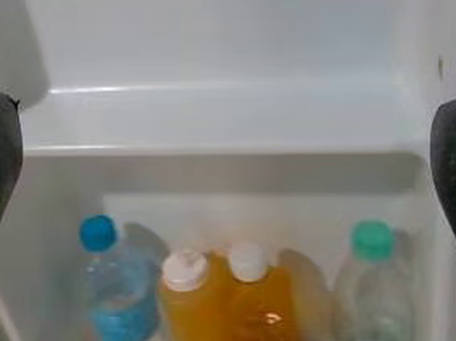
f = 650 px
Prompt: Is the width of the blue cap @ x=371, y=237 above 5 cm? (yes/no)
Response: No.

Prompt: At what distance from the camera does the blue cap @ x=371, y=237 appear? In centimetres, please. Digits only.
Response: 49.1

